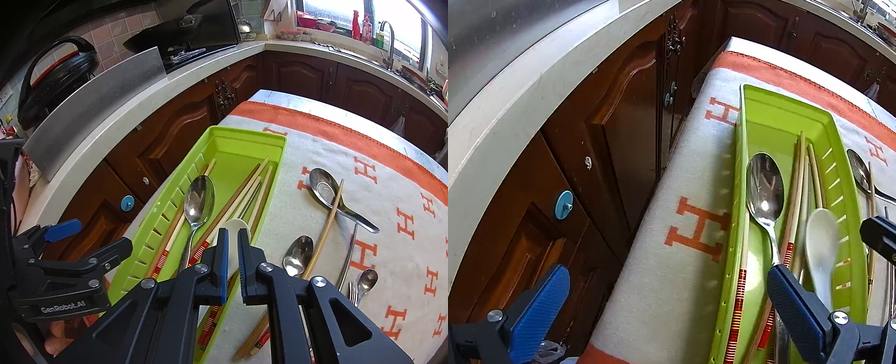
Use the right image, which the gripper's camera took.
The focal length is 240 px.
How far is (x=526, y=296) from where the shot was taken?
7.1 centimetres

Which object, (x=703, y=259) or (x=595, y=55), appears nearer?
(x=703, y=259)

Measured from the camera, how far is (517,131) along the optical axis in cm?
13.5

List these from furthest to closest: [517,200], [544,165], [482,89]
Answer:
[544,165] → [517,200] → [482,89]

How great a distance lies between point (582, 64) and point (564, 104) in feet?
0.154

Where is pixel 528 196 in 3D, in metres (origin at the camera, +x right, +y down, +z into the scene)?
(-0.138, 0.012, 0.197)

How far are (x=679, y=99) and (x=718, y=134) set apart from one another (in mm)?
524

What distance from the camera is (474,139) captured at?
107mm

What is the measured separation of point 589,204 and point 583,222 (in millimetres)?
31

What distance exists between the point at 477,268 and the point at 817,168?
35.2cm

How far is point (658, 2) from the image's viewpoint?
28.5 cm

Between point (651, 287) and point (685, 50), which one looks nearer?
point (651, 287)

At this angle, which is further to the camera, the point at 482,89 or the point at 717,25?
the point at 717,25

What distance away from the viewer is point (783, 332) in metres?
0.135

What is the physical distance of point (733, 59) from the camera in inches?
13.79

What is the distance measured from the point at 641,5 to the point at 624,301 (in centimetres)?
32.9

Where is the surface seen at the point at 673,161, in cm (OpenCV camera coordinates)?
(0.1, -1.9, 22.8)

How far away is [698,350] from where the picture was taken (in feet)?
0.451

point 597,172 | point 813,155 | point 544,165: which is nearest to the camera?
point 544,165

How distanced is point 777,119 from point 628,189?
14.26 inches

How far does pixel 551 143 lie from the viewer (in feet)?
0.698

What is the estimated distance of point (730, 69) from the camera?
33.0 cm

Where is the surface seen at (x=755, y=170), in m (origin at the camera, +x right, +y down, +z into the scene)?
(0.072, -0.011, 0.196)
